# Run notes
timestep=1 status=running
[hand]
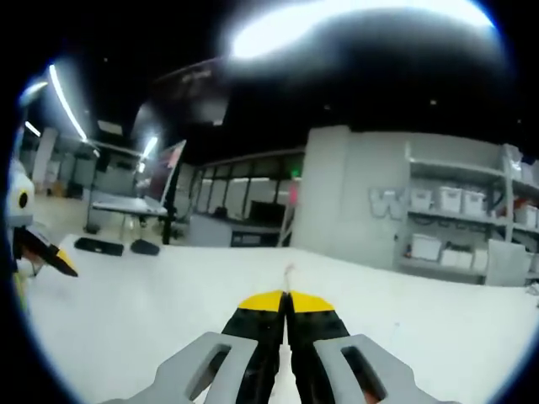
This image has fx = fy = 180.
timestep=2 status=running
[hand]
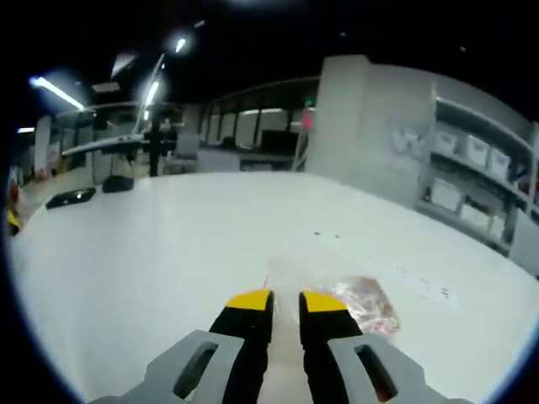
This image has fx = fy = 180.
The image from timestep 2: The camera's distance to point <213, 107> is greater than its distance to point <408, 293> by 14.1 ft.
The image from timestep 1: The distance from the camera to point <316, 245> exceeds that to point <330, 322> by 8.2 ft.
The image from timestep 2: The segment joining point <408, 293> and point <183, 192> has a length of 1.5 ft.
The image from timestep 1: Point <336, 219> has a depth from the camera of 8.2 ft.
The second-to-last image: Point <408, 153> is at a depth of 5.2 ft.
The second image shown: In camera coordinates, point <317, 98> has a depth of 7.4 ft.
